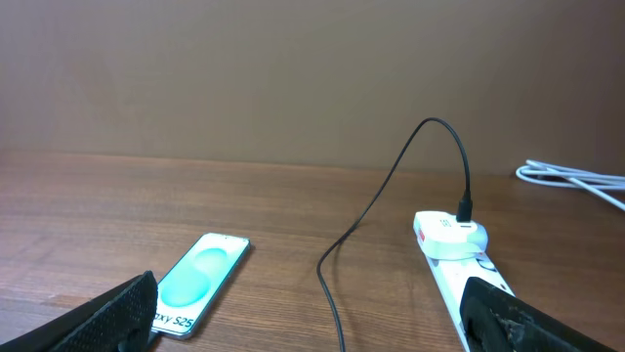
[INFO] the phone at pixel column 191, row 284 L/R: Left
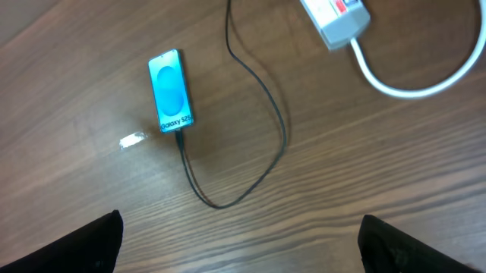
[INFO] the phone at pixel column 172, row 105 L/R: Left
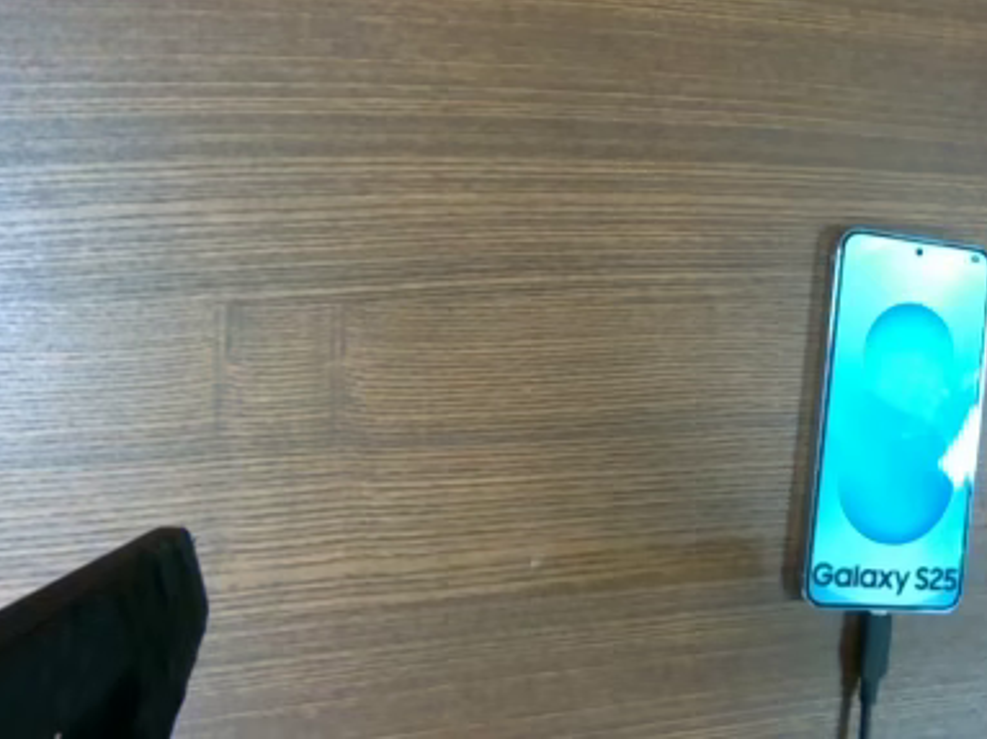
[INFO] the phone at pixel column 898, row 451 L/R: Right
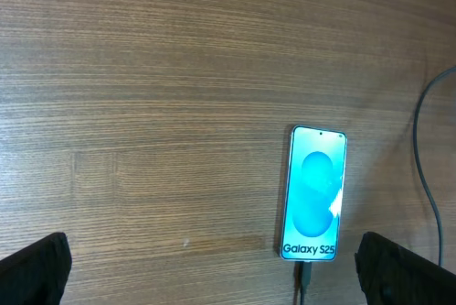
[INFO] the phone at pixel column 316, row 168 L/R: Right
